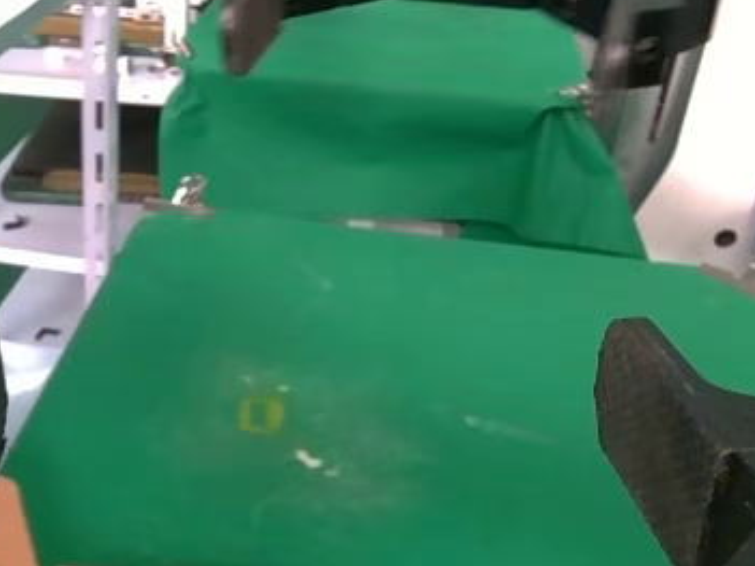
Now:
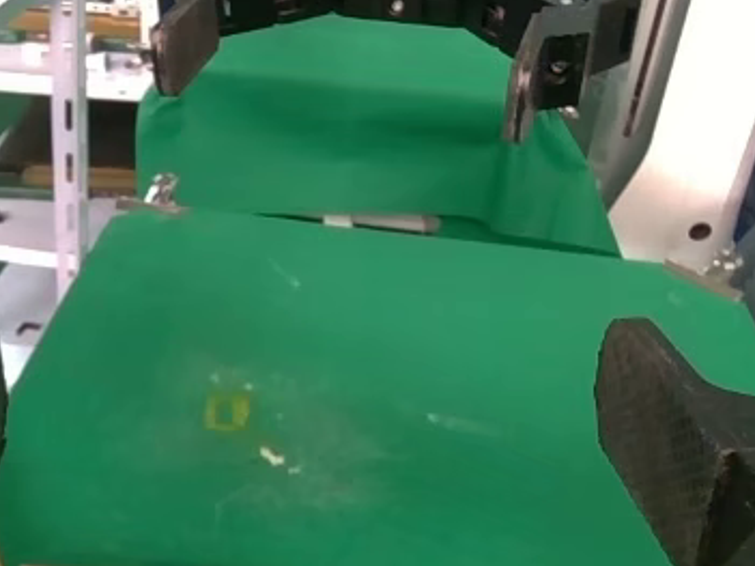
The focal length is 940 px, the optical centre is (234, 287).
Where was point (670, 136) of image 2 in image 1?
[694, 142]
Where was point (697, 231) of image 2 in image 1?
[723, 238]
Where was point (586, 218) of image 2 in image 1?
[614, 222]
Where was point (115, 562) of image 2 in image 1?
[151, 565]
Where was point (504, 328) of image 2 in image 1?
[540, 330]
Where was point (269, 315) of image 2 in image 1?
[302, 317]
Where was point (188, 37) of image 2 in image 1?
[255, 16]
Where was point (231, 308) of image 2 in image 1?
[262, 310]
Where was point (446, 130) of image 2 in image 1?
[472, 134]
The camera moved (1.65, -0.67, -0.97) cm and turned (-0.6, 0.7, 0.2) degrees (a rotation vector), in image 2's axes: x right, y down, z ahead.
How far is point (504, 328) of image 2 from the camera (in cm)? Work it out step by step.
Same point in image 1: (540, 330)
Lens distortion: small
Without the rotation = (540, 330) rotated by (0.6, -0.7, -0.2) degrees = (527, 319)
Disparity in x = 527 - 504 = 23 px
Pixels from centre = 527 - 234 = 293 px
Depth = (focal length × move right - pixels from centre × move ahead) / disparity = (940 × 1.65 - 293 × (-0.97)) / 23 = (1551 - (-284.21)) / 23 = 1835.21 / 23 = 79.8 cm
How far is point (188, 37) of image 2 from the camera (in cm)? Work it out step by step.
Same point in image 1: (255, 16)
Lens distortion: small
Without the rotation = (255, 16) rotated by (0.6, -0.7, -0.2) degrees = (243, 5)
Disparity in x = 243 - 188 = 55 px
Pixels from centre = 243 - 234 = 9 px
Depth = (focal length × move right - pixels from centre × move ahead) / disparity = (940 × 1.65 - 9 × (-0.97)) / 55 = (1551 - (-8.73)) / 55 = 1559.73 / 55 = 28.4 cm
